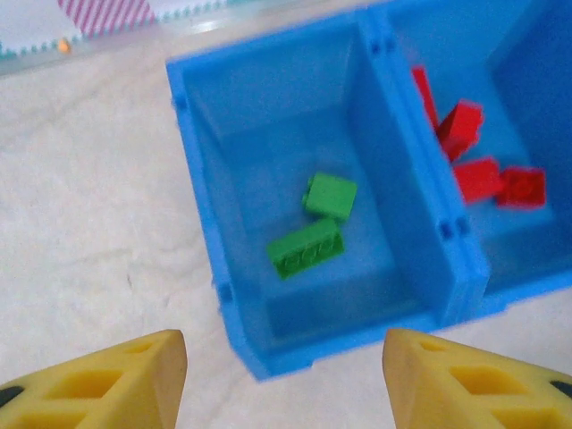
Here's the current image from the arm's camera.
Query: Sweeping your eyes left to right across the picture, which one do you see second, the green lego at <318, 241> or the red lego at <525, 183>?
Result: the red lego
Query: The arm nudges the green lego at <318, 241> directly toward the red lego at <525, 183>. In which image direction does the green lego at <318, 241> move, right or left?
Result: right
